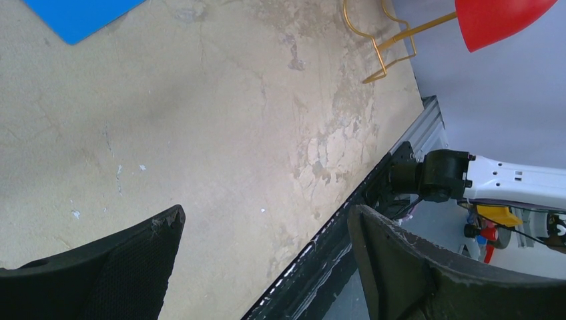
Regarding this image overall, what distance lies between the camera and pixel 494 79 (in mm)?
634

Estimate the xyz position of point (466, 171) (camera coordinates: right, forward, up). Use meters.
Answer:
(0.295, 0.467, -0.014)

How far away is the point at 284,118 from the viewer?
1.395ft

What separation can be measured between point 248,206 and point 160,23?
0.240 metres

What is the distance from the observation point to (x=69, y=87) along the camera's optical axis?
263 mm

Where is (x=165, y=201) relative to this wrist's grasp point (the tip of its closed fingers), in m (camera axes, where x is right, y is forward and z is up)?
(-0.126, 0.167, -0.017)

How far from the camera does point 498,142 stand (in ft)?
2.309

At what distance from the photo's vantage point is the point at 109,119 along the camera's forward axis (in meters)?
0.282

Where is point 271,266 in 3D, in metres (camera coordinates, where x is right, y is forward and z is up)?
(-0.023, 0.405, -0.147)

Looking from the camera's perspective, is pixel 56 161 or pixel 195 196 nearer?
pixel 56 161

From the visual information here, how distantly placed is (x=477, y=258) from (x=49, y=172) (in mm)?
1071

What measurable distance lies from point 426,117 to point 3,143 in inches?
29.74

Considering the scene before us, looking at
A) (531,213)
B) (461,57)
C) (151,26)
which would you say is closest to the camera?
(151,26)

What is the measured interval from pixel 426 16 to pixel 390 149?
32.0cm

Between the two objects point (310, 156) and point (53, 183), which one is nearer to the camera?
point (53, 183)

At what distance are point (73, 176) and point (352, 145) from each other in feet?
1.370

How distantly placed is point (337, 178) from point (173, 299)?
1.011 feet

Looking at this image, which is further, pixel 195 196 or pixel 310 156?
pixel 310 156

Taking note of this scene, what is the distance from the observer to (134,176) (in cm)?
29.6

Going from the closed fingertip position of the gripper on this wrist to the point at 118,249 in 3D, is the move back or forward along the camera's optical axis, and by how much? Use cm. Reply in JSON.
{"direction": "back", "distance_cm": 5.9}

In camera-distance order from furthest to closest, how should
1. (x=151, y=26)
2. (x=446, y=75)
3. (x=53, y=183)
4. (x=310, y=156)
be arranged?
(x=446, y=75) → (x=310, y=156) → (x=151, y=26) → (x=53, y=183)

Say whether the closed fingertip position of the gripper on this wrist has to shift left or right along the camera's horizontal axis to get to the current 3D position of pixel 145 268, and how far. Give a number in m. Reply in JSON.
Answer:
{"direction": "left", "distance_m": 0.046}

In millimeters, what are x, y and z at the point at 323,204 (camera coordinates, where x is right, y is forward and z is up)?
(60, 475, -69)

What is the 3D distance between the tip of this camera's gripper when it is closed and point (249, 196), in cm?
24.1

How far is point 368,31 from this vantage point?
56.9 centimetres

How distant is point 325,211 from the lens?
0.478 m

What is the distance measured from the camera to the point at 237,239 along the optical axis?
371mm
